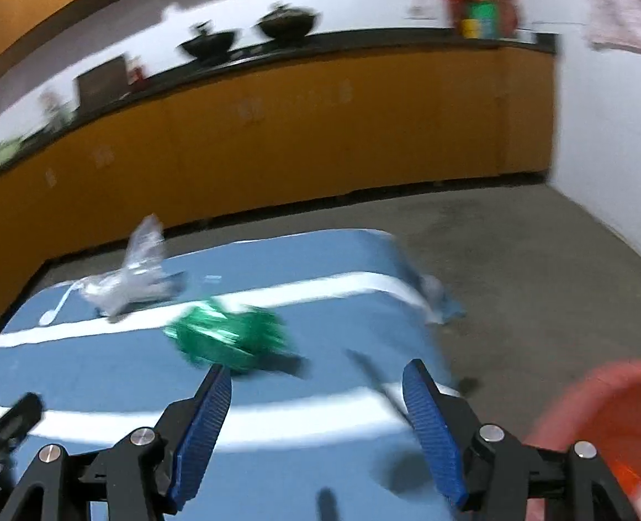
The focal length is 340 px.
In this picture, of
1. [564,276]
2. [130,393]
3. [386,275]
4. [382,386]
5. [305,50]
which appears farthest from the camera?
[305,50]

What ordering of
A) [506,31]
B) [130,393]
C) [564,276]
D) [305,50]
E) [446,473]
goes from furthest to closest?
[506,31], [305,50], [564,276], [130,393], [446,473]

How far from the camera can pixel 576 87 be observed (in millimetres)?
1112

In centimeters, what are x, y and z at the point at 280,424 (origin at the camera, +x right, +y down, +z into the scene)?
(-2.5, 10.4, 19.8)

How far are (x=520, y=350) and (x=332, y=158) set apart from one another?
109.2 cm

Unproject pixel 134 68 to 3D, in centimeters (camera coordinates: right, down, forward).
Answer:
(-106.2, -112.8, 152.3)

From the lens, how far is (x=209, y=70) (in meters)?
1.213

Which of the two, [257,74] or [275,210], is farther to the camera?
[275,210]

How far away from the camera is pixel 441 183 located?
1.644 meters

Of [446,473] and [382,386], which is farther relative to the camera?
[382,386]

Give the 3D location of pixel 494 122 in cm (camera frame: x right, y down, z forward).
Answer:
(82.5, -66.8, 138.3)

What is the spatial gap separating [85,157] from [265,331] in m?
1.675

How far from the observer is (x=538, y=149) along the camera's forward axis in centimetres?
144.5

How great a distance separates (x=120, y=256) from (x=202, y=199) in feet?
1.825

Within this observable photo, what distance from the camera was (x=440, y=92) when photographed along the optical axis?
131.3cm

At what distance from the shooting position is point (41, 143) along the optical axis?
125.1 centimetres

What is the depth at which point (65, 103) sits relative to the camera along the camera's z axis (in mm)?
1497

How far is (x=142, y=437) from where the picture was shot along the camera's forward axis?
6.7 centimetres

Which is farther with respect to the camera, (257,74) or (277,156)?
(277,156)

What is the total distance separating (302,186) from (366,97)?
497mm

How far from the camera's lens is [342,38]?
1602 mm

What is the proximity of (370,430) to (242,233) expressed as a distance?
4.634 feet

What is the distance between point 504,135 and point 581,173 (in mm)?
437
